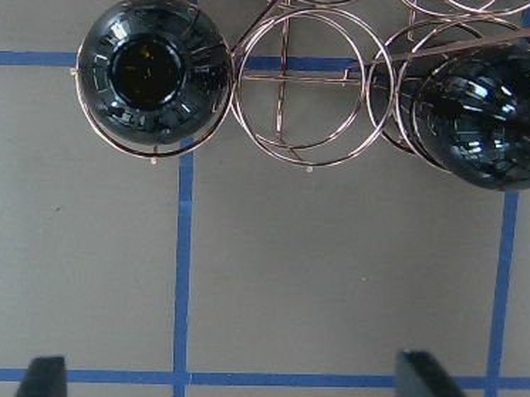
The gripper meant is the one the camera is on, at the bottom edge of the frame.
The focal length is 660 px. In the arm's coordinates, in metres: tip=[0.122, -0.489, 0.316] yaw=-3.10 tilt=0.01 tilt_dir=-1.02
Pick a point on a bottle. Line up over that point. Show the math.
Bottle: pixel (155, 65)
Spot straight below the gripper: (198, 179)
Gap right in the image ≈ -0.018 m
Gap up in the image ≈ 0.078 m
Image right, in the arm's axes = (cos(yaw), sin(yaw)) = (cos(-3.10), sin(-3.10)) = (-0.999, -0.042)
Image up, in the arm's axes = (-sin(yaw), cos(yaw)) = (0.042, -0.999)
Move = gap right × image right + gap up × image up = -0.018 × (-0.999, -0.042) + 0.078 × (0.042, -0.999) = (0.021, -0.077) m
New position = tip + move = (0.122, -0.489) + (0.021, -0.077) = (0.143, -0.566) m
Length of the move = √(0.021² + (-0.077)²) = 0.080 m
Lined up before moving (within 0.02 m)? 0.080 ≥ 0.02, so no
